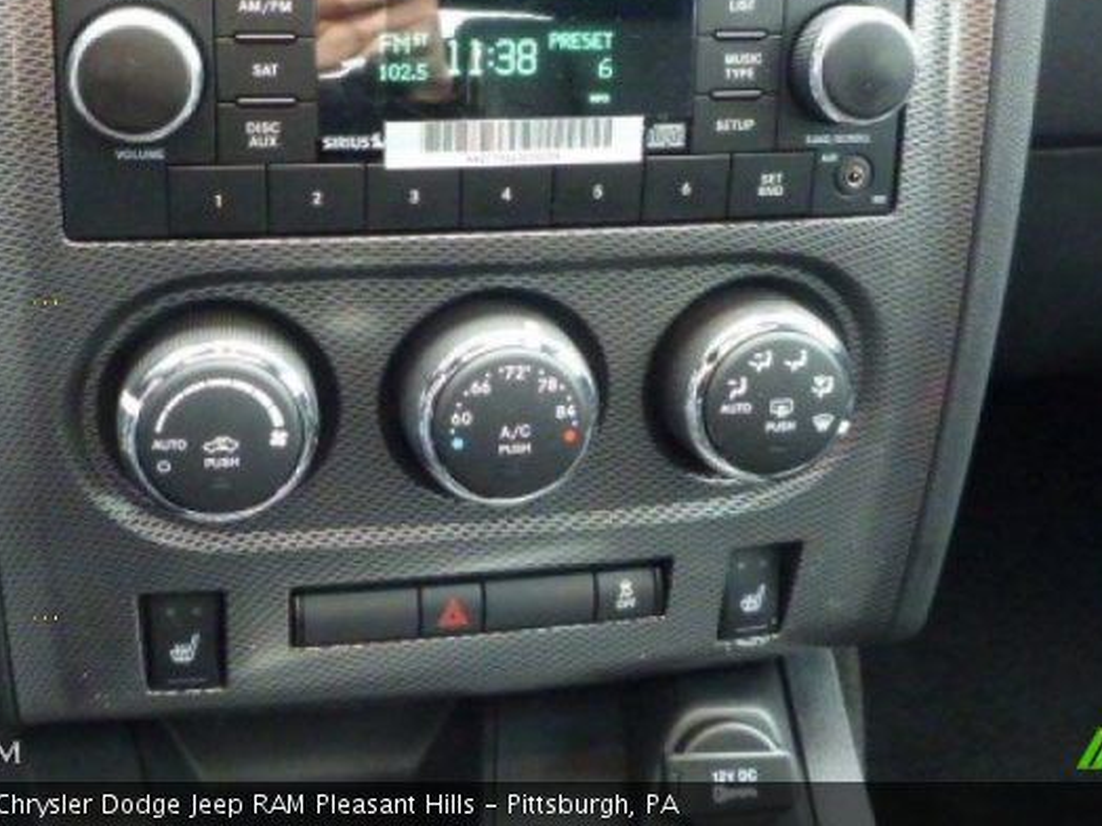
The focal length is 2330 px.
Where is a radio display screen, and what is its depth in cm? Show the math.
Pixel: (497, 64)
Endpoints: (316, 59), (690, 68)
Span in the image = sqrt((690 - 316)^2 + (68 - 59)^2) = 374 px
Actual span ≈ 8.5 cm
Distance from the camera = focal length * actual span / span in the image = 2330 * 8.5 / 374 = 53.0 cm
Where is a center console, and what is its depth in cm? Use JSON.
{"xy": [455, 194], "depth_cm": 53.1}
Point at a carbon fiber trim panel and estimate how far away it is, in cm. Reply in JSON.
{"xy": [411, 280], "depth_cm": 53.9}
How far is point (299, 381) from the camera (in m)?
0.534
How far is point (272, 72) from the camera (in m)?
0.516
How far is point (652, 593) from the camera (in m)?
0.586
